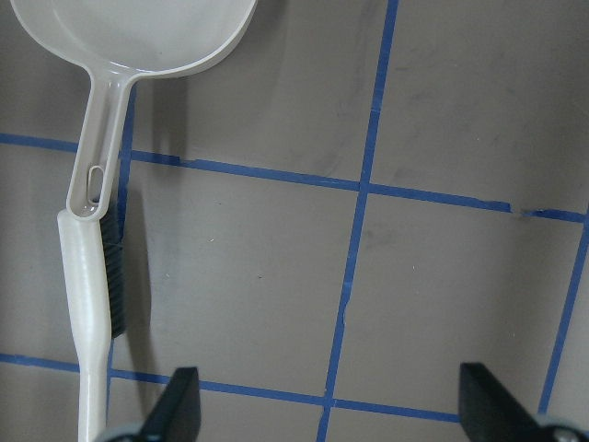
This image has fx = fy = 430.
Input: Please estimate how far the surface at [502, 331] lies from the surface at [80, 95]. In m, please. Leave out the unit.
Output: 0.502
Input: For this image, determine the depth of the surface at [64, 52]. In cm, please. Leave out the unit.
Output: 35.5
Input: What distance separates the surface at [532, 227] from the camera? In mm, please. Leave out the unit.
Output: 441
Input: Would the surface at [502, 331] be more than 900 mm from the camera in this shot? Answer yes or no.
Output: no
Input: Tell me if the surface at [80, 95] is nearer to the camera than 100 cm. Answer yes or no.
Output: yes
